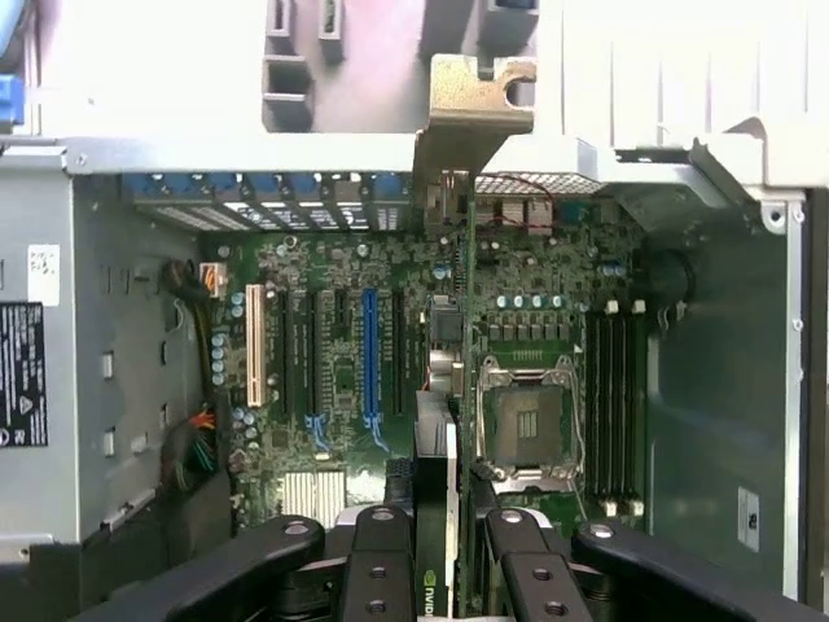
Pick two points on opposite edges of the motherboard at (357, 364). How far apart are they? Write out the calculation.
Physical size ≈ 28.3 cm
Opposite edges: (213, 364), (601, 364)
Apparent size = 601 - 213 = 388 px
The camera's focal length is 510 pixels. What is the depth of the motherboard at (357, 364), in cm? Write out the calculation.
Distance = focal length * physical size / apparent size = 510 * 28.3 / 388 = 37.2 cm
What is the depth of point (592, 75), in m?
0.40
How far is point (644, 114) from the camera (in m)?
0.40
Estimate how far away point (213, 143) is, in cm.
21.9
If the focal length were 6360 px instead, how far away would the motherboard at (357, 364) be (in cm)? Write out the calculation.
Distance = focal length * physical size / apparent size = 6360 * 28.3 / 388 = 463.9 cm
